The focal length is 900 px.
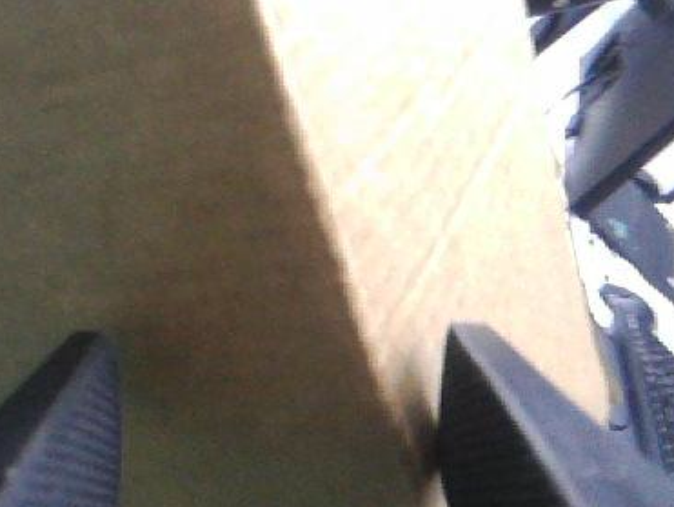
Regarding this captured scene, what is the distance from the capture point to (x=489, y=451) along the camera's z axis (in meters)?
0.102

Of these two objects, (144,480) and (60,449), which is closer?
(60,449)

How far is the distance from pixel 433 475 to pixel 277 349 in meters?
0.028

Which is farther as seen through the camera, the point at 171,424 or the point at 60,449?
the point at 171,424

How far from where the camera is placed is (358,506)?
12.6 cm

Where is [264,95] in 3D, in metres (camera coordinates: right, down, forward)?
(-0.008, -0.018, 0.100)

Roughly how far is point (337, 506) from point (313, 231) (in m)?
0.042

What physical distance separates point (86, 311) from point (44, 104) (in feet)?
0.099

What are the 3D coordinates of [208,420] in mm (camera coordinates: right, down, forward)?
(-18, 23, 126)

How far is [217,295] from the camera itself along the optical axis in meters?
0.116

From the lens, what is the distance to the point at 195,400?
0.125 m

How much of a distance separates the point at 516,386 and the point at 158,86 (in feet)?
0.172

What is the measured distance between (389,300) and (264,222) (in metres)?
0.023

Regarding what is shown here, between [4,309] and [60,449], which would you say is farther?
[4,309]

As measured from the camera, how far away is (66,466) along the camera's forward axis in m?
0.095

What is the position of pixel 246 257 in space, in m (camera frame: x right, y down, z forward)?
(-0.011, 0.000, 0.111)

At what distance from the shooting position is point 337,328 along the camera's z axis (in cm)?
11.3

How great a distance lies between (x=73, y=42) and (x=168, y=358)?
45 mm

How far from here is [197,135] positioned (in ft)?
0.345

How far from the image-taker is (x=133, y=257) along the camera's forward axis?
11.6 centimetres

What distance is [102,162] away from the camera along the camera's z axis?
0.363ft
